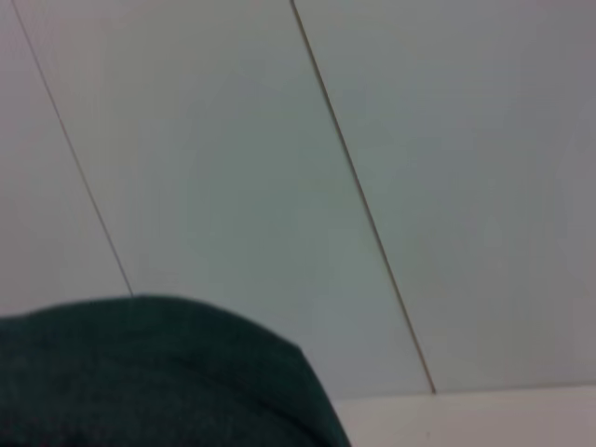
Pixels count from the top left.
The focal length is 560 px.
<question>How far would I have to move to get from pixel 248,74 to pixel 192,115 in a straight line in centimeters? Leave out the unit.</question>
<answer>8.2</answer>
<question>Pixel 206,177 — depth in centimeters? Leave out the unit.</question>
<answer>55.6</answer>
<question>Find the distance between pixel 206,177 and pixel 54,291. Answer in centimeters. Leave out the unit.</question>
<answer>35.9</answer>
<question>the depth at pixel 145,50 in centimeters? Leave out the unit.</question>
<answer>56.0</answer>
